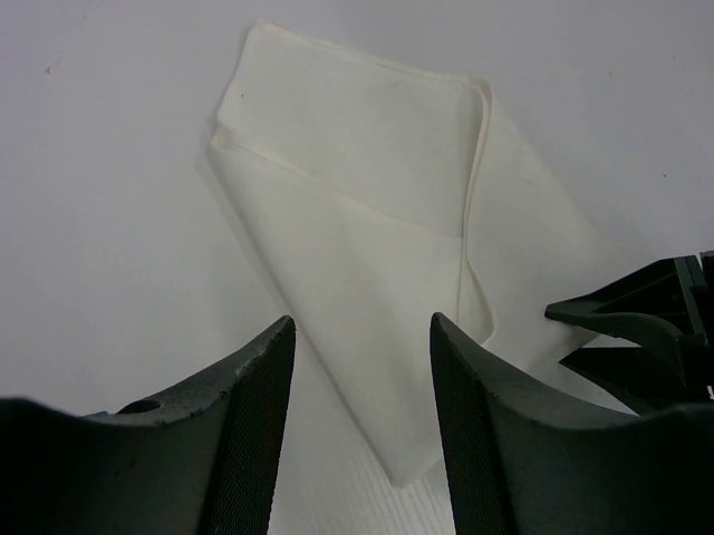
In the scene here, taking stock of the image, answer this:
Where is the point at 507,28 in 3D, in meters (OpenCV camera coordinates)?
(0.142, -0.239, 0.429)

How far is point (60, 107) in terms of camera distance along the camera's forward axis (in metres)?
0.290

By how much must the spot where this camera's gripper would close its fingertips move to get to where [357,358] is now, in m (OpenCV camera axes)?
(-0.002, 0.036, 0.119)

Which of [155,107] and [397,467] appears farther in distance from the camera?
[155,107]

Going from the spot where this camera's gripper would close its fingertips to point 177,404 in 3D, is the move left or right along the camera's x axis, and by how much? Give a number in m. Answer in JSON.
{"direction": "left", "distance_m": 0.031}

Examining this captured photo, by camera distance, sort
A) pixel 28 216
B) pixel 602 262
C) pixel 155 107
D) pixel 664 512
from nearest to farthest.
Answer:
1. pixel 664 512
2. pixel 28 216
3. pixel 155 107
4. pixel 602 262

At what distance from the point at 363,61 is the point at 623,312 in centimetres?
27.8

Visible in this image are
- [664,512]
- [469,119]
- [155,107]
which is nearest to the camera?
[664,512]

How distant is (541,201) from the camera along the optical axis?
349mm

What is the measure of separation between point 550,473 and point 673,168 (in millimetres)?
453

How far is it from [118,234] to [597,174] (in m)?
0.375

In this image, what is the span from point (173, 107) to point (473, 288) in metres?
0.248

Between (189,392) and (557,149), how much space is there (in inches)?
14.85

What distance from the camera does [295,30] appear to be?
36.5 cm

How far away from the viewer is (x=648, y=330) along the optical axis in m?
0.211

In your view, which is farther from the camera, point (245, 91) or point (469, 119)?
point (469, 119)

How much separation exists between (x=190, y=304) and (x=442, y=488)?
0.596 ft

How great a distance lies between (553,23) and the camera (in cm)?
45.0

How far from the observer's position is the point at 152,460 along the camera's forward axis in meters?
0.050

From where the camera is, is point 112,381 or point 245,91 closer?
point 112,381

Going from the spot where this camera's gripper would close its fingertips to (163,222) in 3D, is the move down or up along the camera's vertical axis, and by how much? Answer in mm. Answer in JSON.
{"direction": "up", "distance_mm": 48}

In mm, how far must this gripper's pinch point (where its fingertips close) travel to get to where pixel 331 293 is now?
133

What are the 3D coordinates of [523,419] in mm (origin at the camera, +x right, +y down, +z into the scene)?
(25, 23, 68)

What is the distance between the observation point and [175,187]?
28.6cm

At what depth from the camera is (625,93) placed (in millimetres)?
430

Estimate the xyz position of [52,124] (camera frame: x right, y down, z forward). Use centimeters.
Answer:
(-20.4, -9.6, 28.4)

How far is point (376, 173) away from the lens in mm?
326
